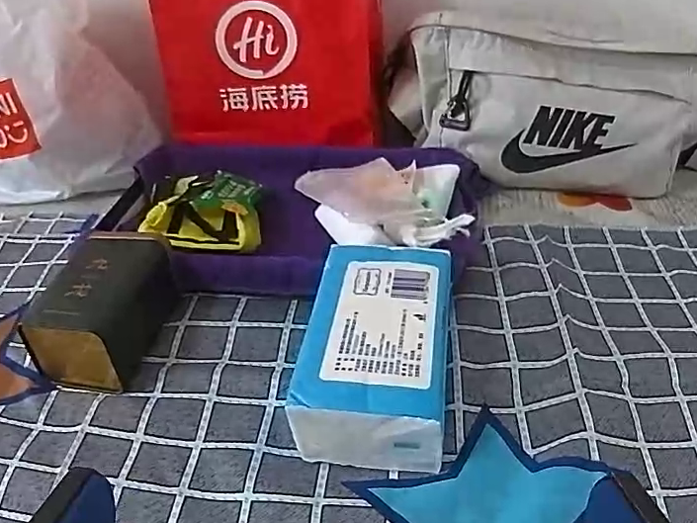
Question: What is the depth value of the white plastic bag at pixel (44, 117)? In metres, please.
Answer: Approximately 0.549 metres.

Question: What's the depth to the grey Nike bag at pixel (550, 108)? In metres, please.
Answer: Looks like 0.563 metres.

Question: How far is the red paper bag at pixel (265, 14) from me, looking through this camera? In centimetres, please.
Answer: Estimated at 55.2 centimetres.

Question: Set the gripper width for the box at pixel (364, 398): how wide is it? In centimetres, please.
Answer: My estimate is 8.8 centimetres.

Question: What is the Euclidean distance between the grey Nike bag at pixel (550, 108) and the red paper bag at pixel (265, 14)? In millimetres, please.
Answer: Close to 298 millimetres.

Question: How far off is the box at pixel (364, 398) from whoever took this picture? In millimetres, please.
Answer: Roughly 339 millimetres.

